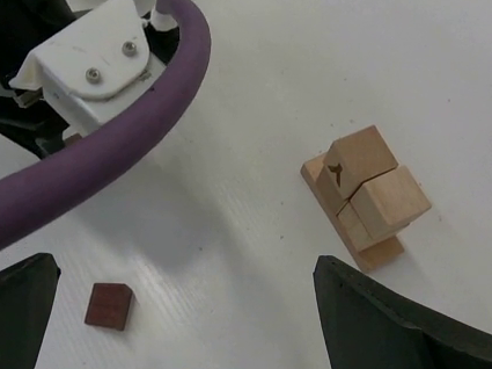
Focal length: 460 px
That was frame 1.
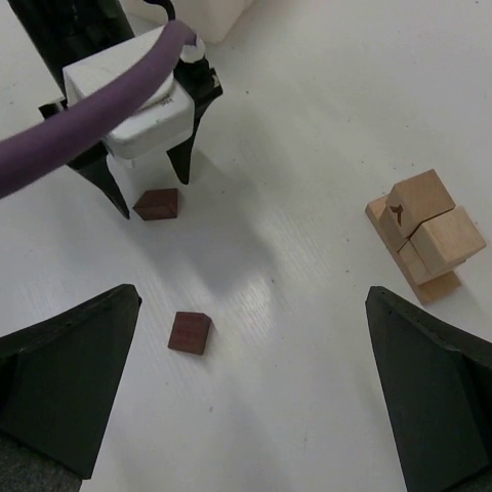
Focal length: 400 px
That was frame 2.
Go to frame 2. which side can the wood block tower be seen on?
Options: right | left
right
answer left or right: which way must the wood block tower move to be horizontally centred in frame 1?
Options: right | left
left
